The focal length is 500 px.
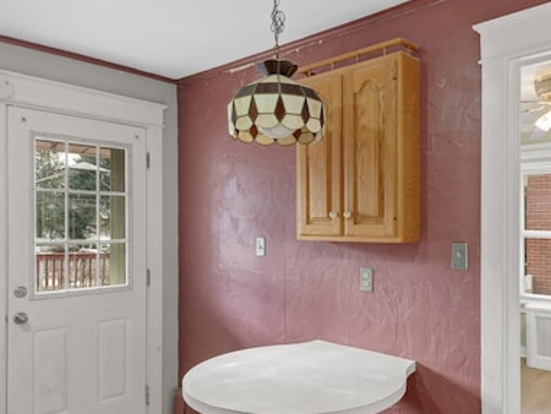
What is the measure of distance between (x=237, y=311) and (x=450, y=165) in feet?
5.47

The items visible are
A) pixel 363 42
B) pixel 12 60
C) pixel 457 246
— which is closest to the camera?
pixel 457 246

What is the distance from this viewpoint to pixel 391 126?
7.01ft

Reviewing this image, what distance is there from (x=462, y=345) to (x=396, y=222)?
1.95ft

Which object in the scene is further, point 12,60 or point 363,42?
point 12,60

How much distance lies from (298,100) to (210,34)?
4.10ft

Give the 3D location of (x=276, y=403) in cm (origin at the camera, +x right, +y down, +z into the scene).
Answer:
(1, 68, 170)

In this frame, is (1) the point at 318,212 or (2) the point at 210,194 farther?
(2) the point at 210,194

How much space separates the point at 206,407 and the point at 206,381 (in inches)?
9.5

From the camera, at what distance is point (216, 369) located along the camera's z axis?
6.94 feet

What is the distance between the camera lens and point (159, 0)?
234 centimetres

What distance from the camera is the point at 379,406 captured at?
172cm

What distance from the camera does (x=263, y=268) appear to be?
2.97m

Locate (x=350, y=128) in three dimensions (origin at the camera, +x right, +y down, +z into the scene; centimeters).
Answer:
(35, -36, 227)

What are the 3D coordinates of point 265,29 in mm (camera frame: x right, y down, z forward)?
(-43, -912, 2617)

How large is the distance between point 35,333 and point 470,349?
94.4 inches

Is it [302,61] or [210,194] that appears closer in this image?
[302,61]

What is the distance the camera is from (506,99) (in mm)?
1900

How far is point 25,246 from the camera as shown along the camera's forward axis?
9.67 ft

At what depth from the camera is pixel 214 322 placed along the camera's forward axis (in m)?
3.30

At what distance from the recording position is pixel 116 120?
330 centimetres

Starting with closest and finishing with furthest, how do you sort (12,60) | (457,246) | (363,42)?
1. (457,246)
2. (363,42)
3. (12,60)

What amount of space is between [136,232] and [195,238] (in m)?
0.38
